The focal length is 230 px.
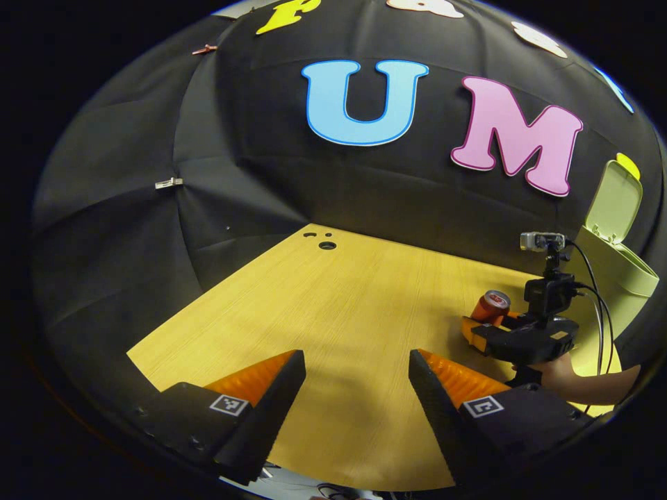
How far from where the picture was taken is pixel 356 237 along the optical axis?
29.79 inches

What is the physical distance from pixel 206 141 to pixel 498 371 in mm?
1054

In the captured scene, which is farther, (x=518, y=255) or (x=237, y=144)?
(x=237, y=144)

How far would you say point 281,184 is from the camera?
0.711 metres

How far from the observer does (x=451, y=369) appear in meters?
0.107

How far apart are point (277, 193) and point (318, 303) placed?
48.3 cm

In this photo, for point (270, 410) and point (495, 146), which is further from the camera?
point (495, 146)

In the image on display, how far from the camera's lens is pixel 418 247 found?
0.681m

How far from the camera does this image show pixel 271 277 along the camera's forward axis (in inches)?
20.46

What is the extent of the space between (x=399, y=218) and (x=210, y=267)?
28.38 inches

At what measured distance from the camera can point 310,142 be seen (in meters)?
0.581

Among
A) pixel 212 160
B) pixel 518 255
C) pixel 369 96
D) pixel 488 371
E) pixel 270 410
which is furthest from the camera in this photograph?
pixel 212 160

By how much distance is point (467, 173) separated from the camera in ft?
1.543

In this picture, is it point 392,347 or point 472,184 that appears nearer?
point 392,347

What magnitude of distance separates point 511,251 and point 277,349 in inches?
26.99

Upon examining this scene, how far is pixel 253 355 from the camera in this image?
30.8 cm

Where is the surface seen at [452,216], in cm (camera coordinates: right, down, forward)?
(33.5, -11.2, 55.9)

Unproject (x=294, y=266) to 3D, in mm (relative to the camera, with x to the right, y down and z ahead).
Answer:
(-103, 48, 571)

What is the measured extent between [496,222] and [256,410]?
67.6 centimetres

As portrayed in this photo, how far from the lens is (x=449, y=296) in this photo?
0.473 metres

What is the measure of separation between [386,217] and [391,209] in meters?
0.034

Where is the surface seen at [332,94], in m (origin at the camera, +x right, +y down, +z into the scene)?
(-0.017, -0.479, 0.466)

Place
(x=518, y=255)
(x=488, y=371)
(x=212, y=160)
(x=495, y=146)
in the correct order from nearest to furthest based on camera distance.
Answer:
(x=488, y=371), (x=495, y=146), (x=518, y=255), (x=212, y=160)
